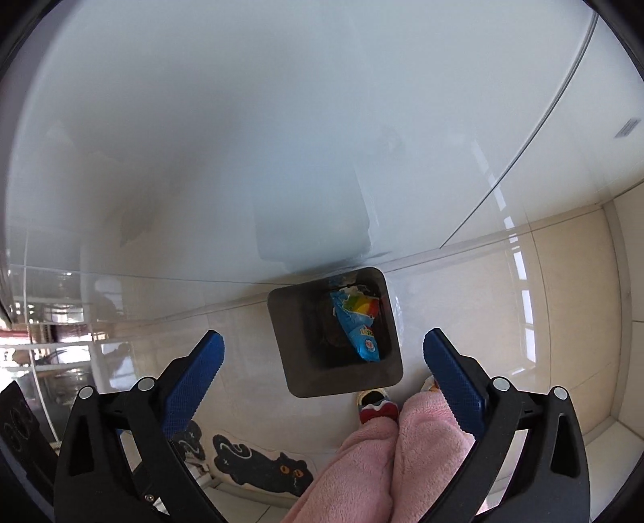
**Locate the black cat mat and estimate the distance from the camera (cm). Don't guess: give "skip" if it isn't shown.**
(262, 467), 77 centimetres

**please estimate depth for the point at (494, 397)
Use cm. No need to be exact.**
about 6 centimetres

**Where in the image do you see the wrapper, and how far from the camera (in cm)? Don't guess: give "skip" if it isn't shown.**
(358, 326), 47 centimetres

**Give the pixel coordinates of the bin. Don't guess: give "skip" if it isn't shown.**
(294, 362)

